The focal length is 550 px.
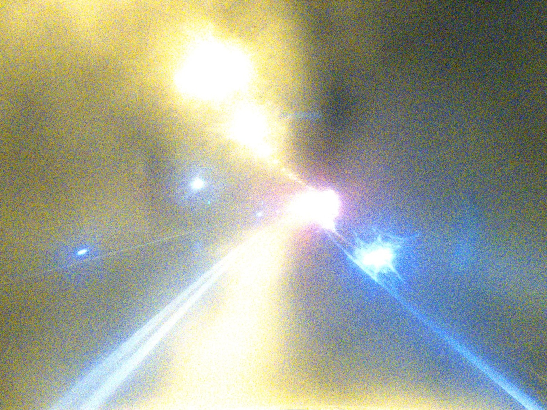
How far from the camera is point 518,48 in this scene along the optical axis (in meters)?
8.12

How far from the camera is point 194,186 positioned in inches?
1771

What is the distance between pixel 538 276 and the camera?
762 cm

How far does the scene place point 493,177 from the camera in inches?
383

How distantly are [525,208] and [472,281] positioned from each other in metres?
1.88

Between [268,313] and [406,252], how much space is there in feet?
28.6

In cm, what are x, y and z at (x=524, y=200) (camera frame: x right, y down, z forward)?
(391, -7, 845)

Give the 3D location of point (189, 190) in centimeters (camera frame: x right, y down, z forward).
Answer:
(-683, -113, 4509)

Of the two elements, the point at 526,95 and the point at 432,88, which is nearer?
the point at 526,95

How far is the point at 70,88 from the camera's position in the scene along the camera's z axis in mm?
15710

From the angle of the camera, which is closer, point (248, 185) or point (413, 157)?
point (413, 157)

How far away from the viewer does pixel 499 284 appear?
353 inches

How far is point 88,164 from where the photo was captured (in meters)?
18.7

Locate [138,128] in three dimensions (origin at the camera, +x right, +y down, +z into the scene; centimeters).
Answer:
(-557, -302, 2310)

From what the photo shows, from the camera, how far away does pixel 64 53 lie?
43.6 ft

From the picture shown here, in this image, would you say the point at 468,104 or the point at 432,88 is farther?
the point at 432,88

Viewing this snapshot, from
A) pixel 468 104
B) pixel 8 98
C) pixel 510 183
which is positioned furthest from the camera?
pixel 8 98

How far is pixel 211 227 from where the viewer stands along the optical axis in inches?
1336

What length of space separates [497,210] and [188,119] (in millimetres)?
17406

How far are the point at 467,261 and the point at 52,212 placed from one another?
11.4 metres

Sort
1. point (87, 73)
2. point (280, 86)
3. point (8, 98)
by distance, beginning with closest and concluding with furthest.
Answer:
1. point (8, 98)
2. point (87, 73)
3. point (280, 86)

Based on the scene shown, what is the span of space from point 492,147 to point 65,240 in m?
12.3

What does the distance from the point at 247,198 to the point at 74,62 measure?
52.5 m
